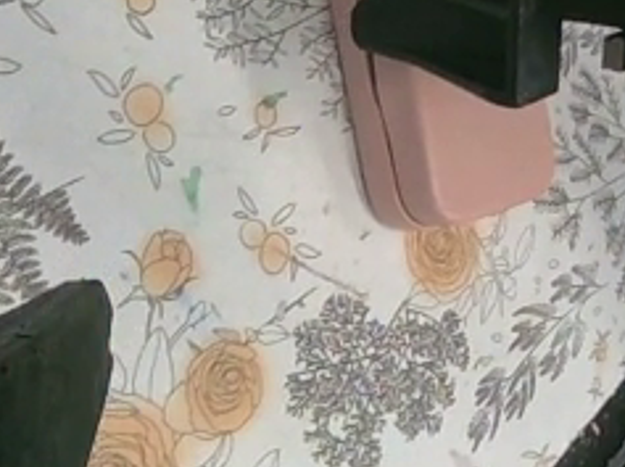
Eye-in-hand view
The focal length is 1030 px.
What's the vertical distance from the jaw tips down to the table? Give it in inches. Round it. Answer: approximately 5 inches
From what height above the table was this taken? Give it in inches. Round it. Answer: approximately 9 inches
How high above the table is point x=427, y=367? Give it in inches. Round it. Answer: approximately 0 inches
